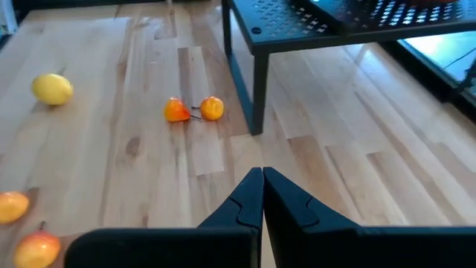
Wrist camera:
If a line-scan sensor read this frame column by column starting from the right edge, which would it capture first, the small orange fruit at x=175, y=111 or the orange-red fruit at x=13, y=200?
the small orange fruit
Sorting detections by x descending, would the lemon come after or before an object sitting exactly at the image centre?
after
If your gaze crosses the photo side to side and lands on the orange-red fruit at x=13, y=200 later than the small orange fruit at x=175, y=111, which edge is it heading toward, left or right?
left
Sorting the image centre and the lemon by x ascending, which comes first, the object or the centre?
the object
